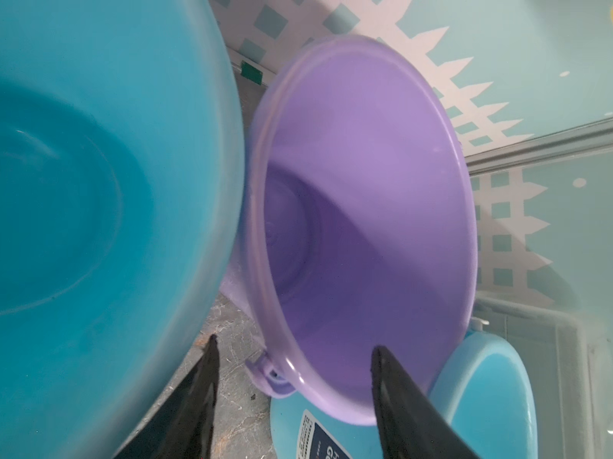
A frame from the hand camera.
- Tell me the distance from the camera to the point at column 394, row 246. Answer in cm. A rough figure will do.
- 25 cm
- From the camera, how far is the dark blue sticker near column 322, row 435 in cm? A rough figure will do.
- 20 cm
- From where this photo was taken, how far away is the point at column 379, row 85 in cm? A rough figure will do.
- 17 cm
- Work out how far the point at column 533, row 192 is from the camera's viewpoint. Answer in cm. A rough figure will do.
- 52 cm
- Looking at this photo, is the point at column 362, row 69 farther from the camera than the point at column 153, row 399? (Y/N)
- Y
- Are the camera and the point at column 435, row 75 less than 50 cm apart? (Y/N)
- Y
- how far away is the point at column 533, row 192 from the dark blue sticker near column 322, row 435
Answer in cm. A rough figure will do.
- 58 cm
